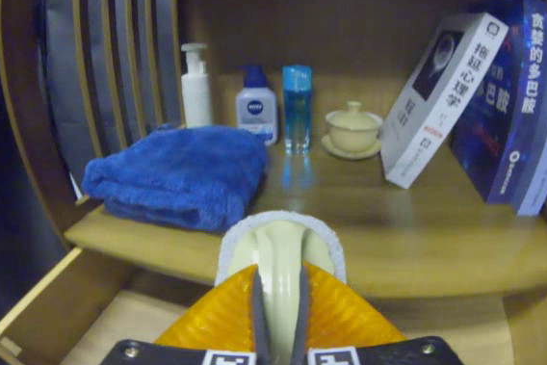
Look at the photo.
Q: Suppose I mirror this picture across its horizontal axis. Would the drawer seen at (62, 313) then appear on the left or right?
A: left
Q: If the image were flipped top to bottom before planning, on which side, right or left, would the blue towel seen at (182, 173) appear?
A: left
